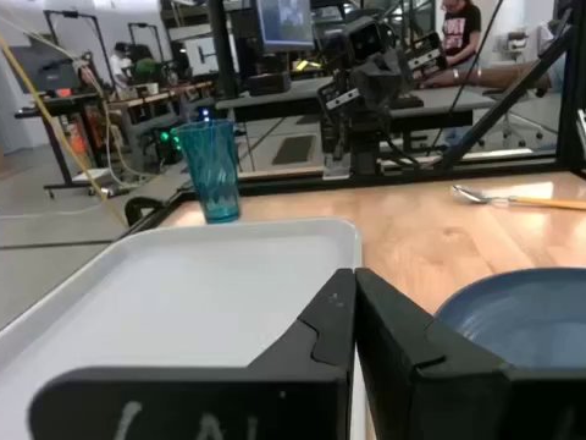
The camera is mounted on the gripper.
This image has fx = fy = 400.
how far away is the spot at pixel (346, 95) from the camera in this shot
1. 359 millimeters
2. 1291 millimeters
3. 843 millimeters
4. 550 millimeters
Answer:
4. 550 millimeters
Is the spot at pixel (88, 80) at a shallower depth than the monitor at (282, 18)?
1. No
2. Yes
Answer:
1. No
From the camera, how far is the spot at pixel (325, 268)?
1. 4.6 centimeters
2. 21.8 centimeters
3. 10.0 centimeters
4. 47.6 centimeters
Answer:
4. 47.6 centimeters
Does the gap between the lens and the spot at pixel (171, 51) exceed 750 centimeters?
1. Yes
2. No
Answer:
2. No
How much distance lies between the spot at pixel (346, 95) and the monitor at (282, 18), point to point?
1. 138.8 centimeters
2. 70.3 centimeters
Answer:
2. 70.3 centimeters
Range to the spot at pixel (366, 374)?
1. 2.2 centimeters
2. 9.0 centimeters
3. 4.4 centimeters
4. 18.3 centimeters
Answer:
2. 9.0 centimeters
